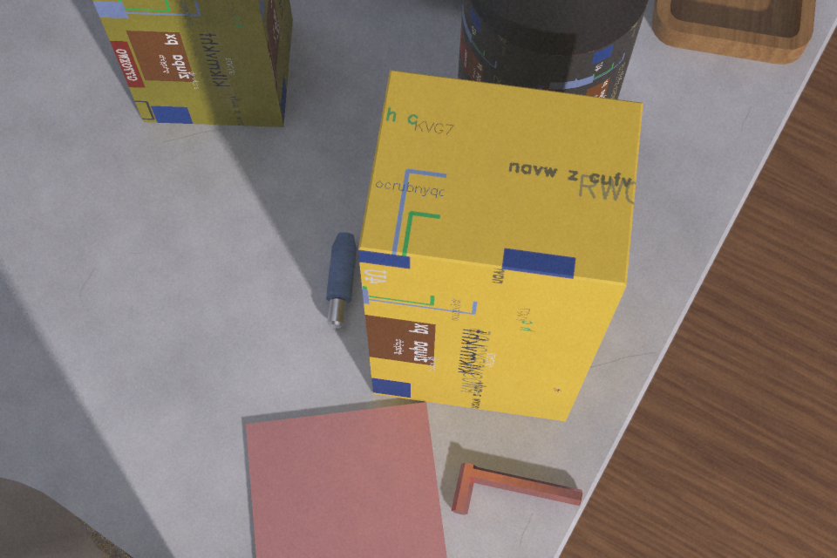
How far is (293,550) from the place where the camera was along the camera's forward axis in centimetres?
57.3

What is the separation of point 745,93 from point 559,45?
20.8cm

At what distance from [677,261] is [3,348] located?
334 millimetres

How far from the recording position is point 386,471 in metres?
0.586

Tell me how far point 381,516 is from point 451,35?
262mm

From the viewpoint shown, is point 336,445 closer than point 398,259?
No

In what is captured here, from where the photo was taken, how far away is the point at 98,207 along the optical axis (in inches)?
25.08

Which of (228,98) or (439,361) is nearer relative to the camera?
(439,361)

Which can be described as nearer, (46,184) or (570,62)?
(570,62)

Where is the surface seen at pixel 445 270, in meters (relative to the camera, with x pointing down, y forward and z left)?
(-0.003, 0.439, -0.009)

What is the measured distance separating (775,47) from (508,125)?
10.48 inches

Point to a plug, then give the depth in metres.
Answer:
[341, 278], 0.610 metres

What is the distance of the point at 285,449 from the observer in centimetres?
59.0

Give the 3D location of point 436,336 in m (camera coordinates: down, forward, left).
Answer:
(0.023, 0.508, -0.007)

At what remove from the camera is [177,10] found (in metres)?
0.554

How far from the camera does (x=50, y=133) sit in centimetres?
65.2

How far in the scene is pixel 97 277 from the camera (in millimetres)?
623

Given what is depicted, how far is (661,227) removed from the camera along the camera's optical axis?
63.4 centimetres
